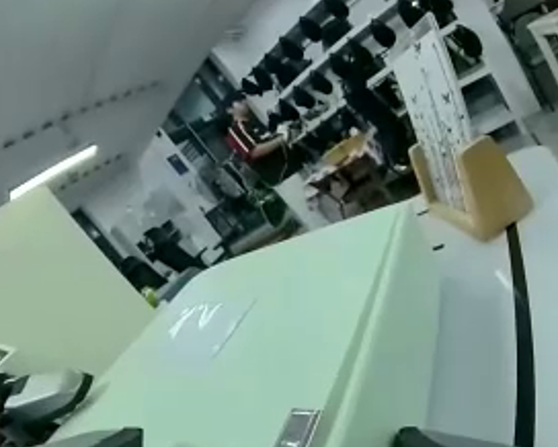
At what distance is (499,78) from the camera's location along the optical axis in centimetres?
220.1

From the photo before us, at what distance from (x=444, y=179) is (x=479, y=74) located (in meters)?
2.695

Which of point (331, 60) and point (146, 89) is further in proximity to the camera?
point (146, 89)

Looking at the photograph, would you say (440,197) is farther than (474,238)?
Yes

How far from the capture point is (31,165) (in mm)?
3078

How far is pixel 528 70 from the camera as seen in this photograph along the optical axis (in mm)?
2236

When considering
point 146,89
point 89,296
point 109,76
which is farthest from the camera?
point 146,89

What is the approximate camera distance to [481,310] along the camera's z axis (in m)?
0.151

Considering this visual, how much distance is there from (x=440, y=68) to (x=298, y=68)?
10.005 ft

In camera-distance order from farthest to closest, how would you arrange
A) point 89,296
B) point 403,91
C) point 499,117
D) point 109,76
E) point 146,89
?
1. point 146,89
2. point 109,76
3. point 499,117
4. point 89,296
5. point 403,91

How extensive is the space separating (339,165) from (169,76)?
307.7 centimetres

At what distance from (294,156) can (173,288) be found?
194.1cm

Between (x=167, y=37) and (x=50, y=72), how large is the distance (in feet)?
4.705

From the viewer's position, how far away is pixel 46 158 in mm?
3196

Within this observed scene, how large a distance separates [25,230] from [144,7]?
3147 mm

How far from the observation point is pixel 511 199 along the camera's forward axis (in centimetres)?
18.4

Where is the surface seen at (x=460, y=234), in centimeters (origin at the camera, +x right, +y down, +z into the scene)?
(14.0, 0.5, 22.4)

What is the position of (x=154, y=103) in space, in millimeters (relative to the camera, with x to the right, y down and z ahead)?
(-1791, -1804, 4360)

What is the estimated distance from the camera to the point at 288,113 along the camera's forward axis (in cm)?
306.6

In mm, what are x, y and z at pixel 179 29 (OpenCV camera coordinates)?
(-1114, -2275, 3325)

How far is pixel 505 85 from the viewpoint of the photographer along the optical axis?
89.78 inches

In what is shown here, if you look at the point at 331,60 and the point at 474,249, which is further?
the point at 331,60

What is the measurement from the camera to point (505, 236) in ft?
0.609
